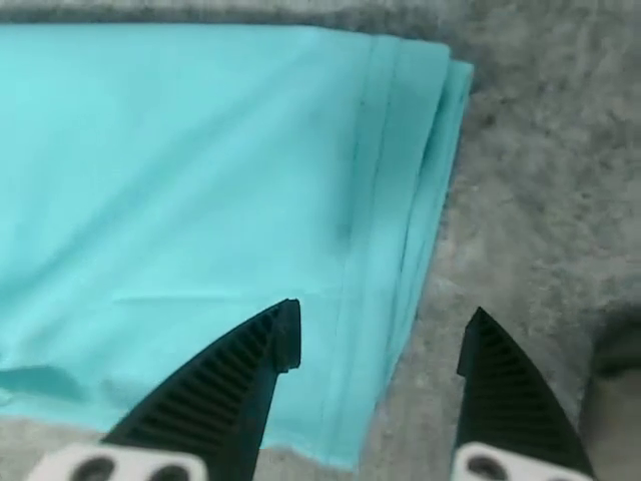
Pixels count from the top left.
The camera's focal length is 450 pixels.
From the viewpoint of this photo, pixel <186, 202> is 0.139 m away.
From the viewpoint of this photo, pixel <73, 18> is 0.125 m away.
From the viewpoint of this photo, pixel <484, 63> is 0.126 m away.
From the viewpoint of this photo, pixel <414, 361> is 0.176 m away.
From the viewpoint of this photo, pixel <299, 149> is 0.130 m away.
